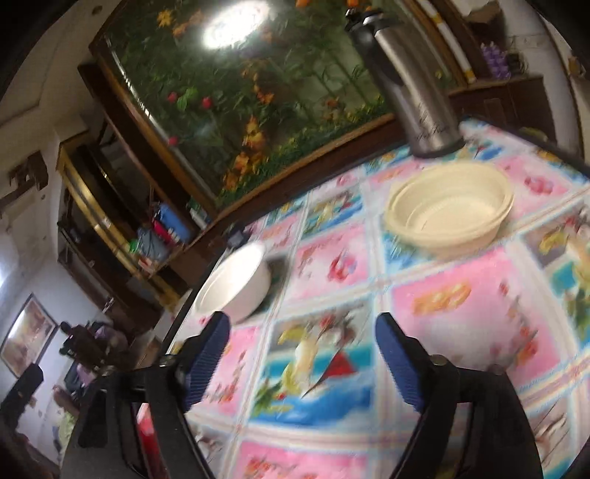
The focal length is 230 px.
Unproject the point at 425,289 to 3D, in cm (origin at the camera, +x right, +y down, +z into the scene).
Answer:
(11.0, 3.2, 17.7)

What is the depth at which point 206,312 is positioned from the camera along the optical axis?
0.32m

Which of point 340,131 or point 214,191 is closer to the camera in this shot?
point 340,131

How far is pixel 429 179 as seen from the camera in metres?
0.23

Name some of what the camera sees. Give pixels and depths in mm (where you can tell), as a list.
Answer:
- white bowl [236, 287]
- cream bowl [450, 208]: 224 mm

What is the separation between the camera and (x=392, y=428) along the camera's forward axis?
10.7cm

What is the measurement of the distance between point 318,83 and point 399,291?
3.943 ft

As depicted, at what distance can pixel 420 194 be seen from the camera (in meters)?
0.24

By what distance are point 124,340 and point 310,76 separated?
12.930 feet

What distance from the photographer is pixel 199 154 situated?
1274mm

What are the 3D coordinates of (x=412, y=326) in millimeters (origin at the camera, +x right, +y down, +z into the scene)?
(89, 59, 160)

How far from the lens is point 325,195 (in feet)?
1.63

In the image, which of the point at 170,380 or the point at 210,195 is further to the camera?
the point at 210,195

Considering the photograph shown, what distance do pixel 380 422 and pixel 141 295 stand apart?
4.15 metres

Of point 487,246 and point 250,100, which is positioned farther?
point 250,100

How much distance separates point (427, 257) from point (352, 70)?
46.79 inches

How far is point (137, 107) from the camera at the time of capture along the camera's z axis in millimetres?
1020

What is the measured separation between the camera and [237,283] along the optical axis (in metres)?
0.38
